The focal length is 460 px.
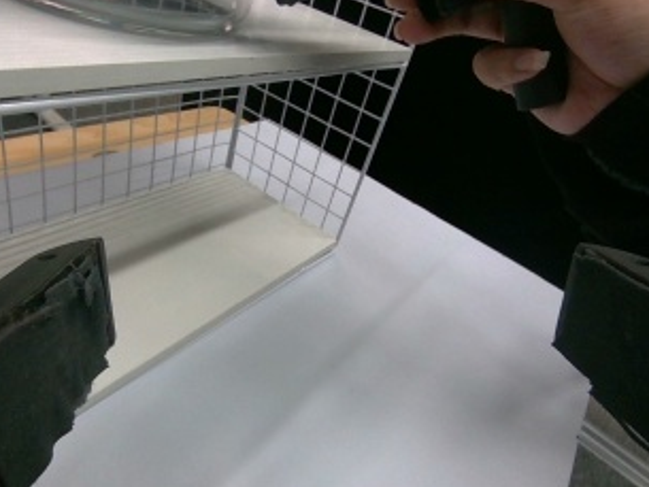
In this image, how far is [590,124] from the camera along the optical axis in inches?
8.77

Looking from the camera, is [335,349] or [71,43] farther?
[335,349]

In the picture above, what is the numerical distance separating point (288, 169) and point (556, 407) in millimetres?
364

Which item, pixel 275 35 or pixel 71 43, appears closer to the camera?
pixel 71 43

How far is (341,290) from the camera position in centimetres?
41.9

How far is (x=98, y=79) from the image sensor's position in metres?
0.155

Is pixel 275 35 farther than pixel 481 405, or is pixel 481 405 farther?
pixel 481 405

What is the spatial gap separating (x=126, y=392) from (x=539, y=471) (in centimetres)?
28.2

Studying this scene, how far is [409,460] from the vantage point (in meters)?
0.302

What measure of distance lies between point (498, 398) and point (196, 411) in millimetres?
235

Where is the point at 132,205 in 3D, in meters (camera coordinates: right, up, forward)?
(-0.171, 0.034, 0.400)

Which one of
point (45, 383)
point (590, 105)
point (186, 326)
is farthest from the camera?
point (186, 326)

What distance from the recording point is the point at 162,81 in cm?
18.0

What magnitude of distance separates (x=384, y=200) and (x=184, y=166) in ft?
0.803

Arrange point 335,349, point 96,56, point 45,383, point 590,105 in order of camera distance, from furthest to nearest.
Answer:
point 335,349 > point 590,105 > point 96,56 > point 45,383

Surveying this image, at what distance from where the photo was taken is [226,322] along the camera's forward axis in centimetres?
34.4

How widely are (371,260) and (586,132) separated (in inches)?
10.53

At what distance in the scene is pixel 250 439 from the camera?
0.278 m

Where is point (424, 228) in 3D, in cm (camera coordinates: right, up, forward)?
(11.7, 1.8, 55.7)

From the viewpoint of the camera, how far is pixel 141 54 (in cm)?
17.5

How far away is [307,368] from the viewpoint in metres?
0.336

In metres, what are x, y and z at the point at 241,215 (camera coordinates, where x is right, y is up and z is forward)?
(-0.080, 0.026, 0.439)

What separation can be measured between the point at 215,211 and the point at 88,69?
0.930ft
